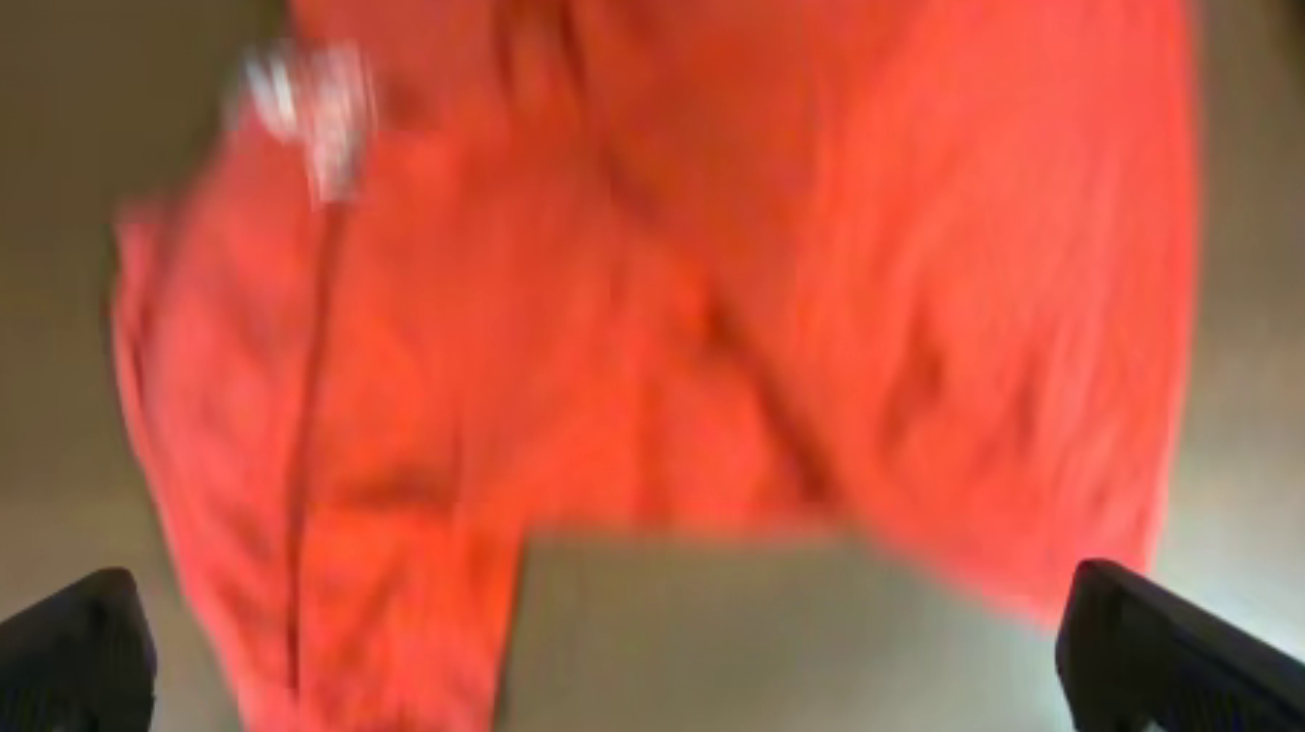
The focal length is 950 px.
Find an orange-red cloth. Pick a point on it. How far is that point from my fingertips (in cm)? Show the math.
Where the fingertips would meet: pixel (603, 617), depth ≈ 9.5 cm
Orange-red cloth: pixel (742, 277), depth ≈ 48.9 cm
Ahead = object depth - fingertip depth = 48.9 - 9.5 = 39.4 cm
Right of the fingertips ≈ 6.8 cm
Down from the fingertips ≈ -3.7 cm
Distance = √(ahead² + right² + down²) = √(39.4² + 6.8² + (-3.7)²) = 40.2 cm
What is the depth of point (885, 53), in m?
0.513
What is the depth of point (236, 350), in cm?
46.3
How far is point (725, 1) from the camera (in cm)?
50.8
